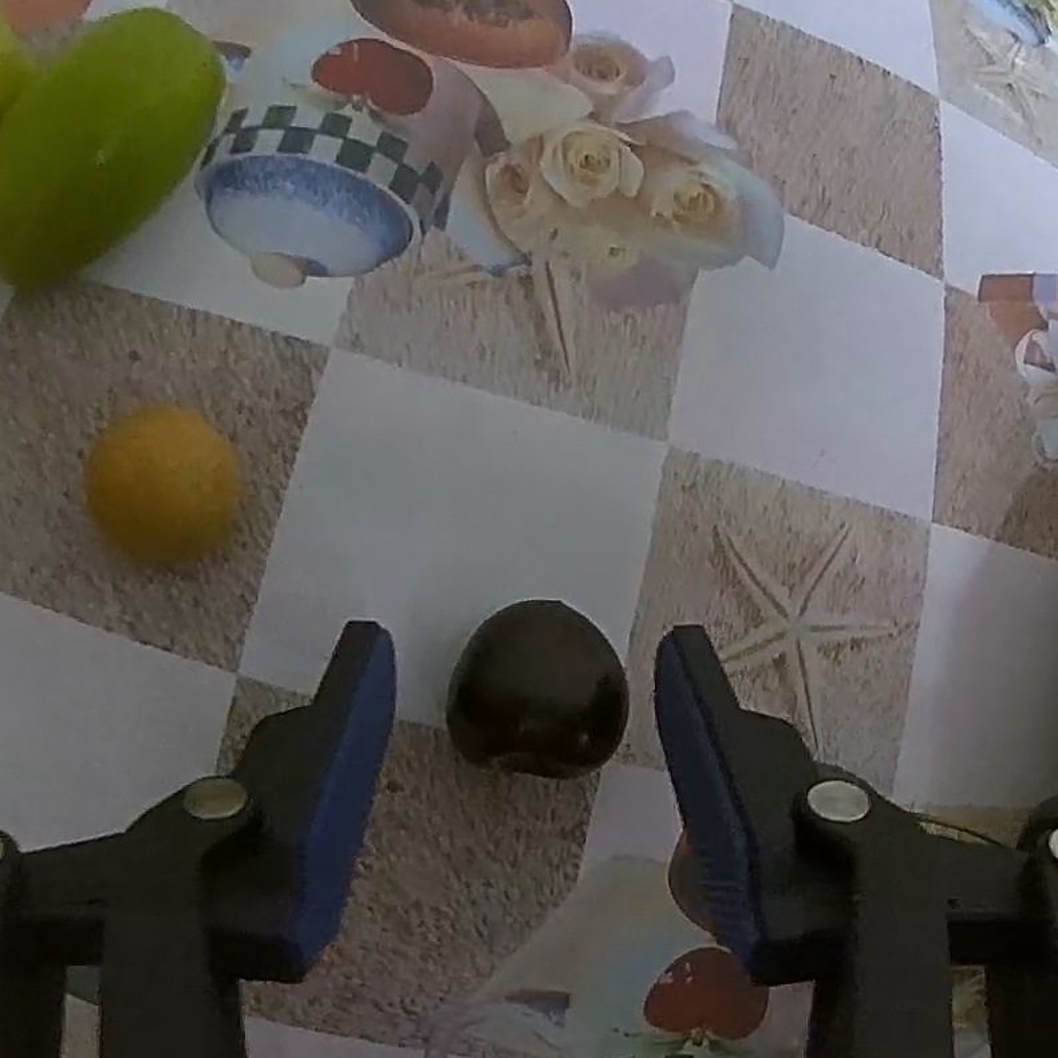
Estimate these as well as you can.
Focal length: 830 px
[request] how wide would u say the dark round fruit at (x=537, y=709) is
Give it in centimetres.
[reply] 3
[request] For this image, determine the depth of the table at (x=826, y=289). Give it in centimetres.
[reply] 18
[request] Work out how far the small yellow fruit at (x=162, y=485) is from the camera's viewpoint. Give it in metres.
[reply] 0.12
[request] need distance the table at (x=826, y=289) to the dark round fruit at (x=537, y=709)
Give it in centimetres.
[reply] 11
